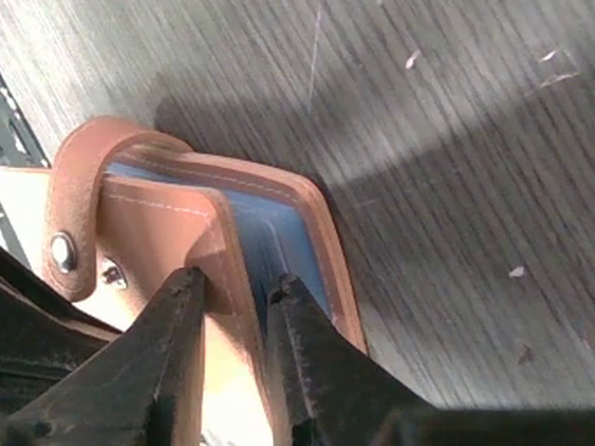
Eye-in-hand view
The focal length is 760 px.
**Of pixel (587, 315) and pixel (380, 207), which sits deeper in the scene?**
pixel (380, 207)

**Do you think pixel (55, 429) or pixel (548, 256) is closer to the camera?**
pixel (55, 429)

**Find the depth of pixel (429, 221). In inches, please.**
4.8

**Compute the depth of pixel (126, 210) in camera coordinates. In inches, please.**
6.0

